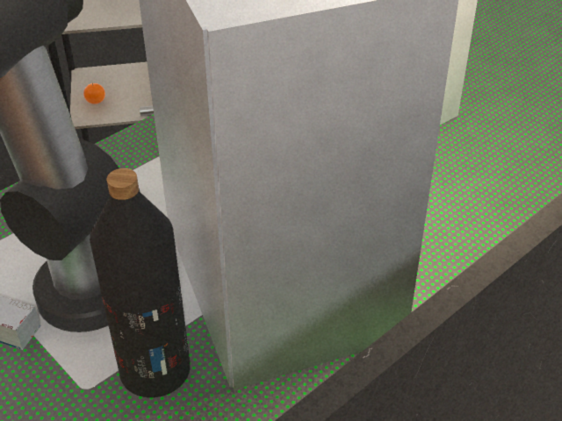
Estimate how far from the lens the bottle at 140,288 is. Report lengths in m. Tell me briefly.
Answer:
0.890m or so.
What's the straight distance from the bottle at 140,288 over to point 61,297, in m? Tell me briefly.
Answer:
Around 0.246m.
depth of point 129,389
Report lengths in m. Answer in a sentence.
Answer:
The depth is 1.024m.
Checking: how far is point 61,297 from my camera right now, in m? Answer in a sentence.
Answer:
I'd say 1.092m.
What depth would a depth sensor at the camera report for point 312,404, in m? Tell me briefly.
Answer:
Maybe 0.512m.
From the camera, how far is point 220,393, in m? Tell me briefly.
Answer:
Maybe 1.024m.
From where this photo was taken, how far away is point 457,45, in m? Tell me briefly.
Answer:
Roughly 1.319m from the viewpoint.
what depth is point 343,286 at
Report lengths in m. Tell me briefly.
Answer:
Somewhere near 0.971m.
